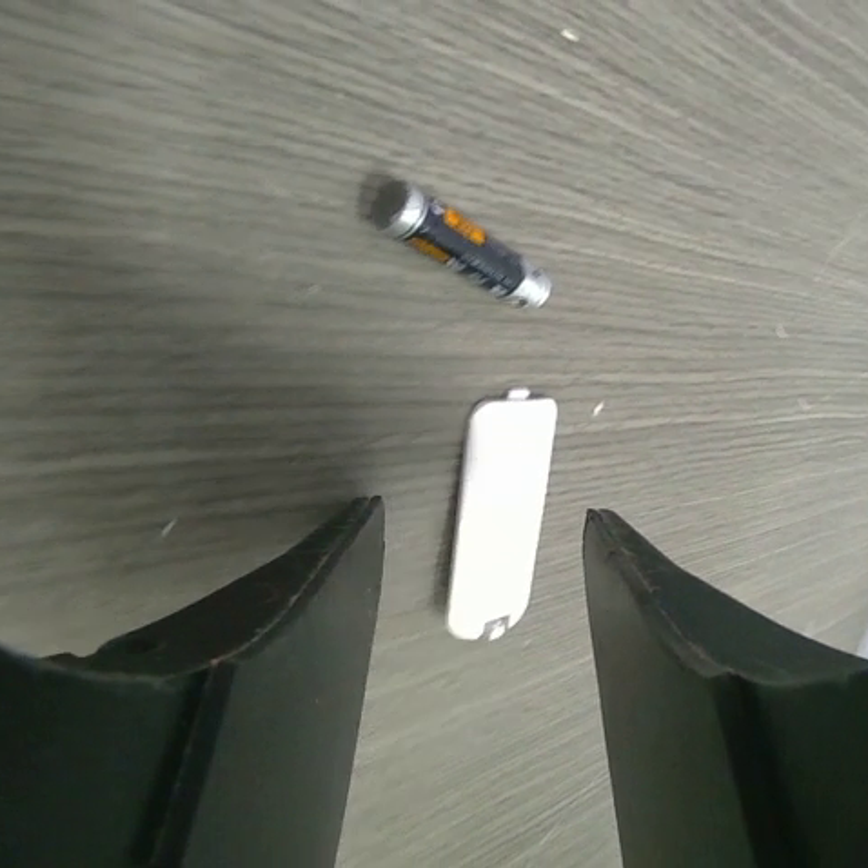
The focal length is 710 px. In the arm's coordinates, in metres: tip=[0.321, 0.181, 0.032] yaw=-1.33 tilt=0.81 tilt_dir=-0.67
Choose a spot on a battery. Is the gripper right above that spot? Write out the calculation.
Battery: pixel (405, 213)
Going straight down, the gripper lands at: (430, 488)
Offset right in the image ≈ -0.013 m
Offset up in the image ≈ 0.062 m
Image right, in the arm's axes = (cos(yaw), sin(yaw)) = (cos(-1.33), sin(-1.33)) = (0.238, -0.971)
Image up, in the arm's axes = (-sin(yaw), cos(yaw)) = (0.971, 0.238)
Move = offset right × image right + offset up × image up = -0.013 × (0.238, -0.971) + 0.062 × (0.971, 0.238) = (0.057, 0.027) m
Target = tip + move = (0.321, 0.181) + (0.057, 0.027) = (0.378, 0.208) m
Distance to move = √(0.057² + 0.027²) = 0.063 m
Lined up (within 0.02 m)? 0.063 ≥ 0.02, so no
